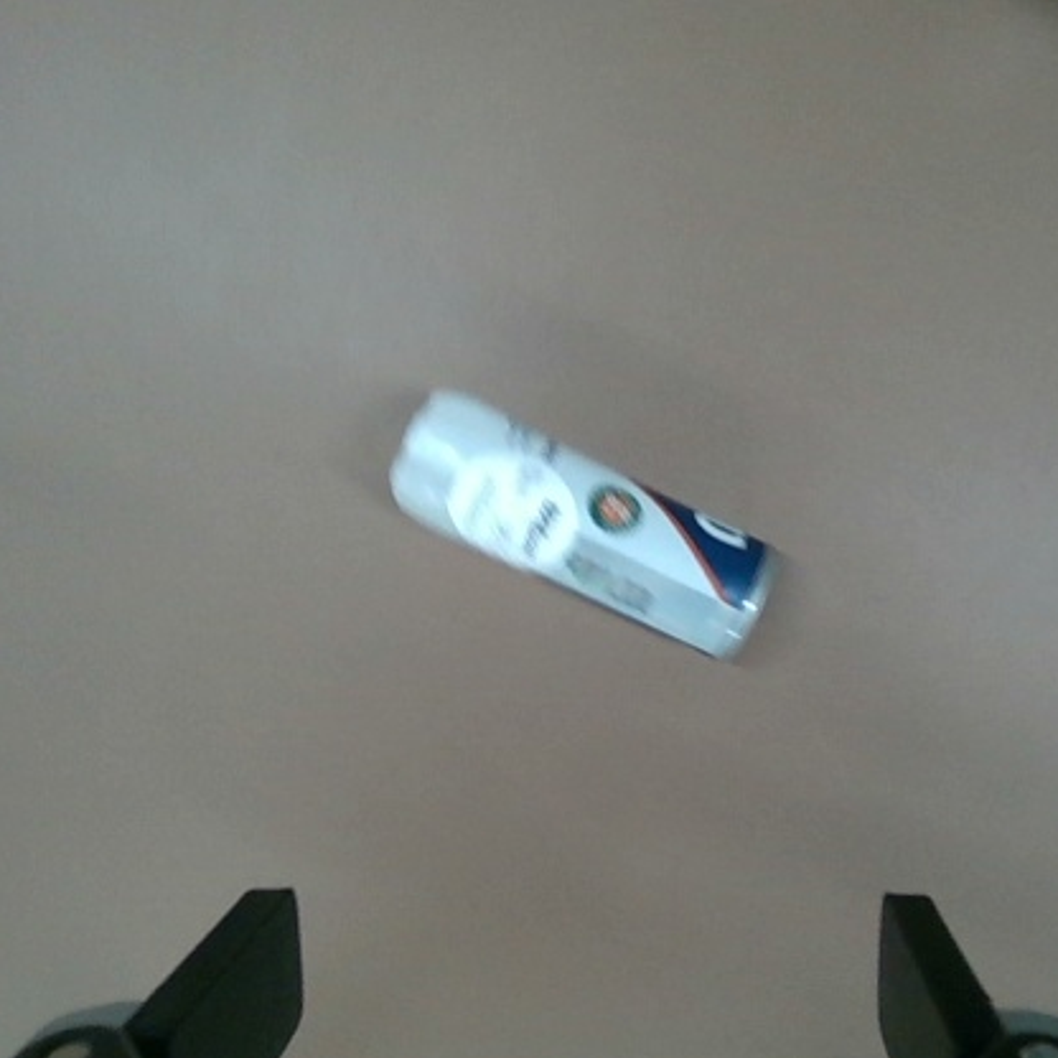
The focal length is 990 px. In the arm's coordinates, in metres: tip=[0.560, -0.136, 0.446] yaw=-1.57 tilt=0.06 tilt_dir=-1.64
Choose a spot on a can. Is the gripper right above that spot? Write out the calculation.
Can: pixel (476, 476)
Where the gripper would land: (593, 611)
Gap right in the image ~ -0.062 m
Gap up in the image ~ 0.084 m
Image right, in the arm's axes = (cos(yaw), sin(yaw)) = (cos(-1.57), sin(-1.57)) = (0.001, -1.000)
Image up, in the arm's axes = (-sin(yaw), cos(yaw)) = (1.000, 0.001)
Move = gap right * image right + gap up * image up = -0.062 * (0.001, -1.000) + 0.084 * (1.000, 0.001) = (0.084, 0.062) m
New position = tip + move = (0.560, -0.136) + (0.084, 0.062) = (0.644, -0.074) m
Length of the move = sqrt(0.084**2 + 0.062**2) = 0.104 m
Lined up (within 0.02 m)? 0.104 >= 0.02, so no
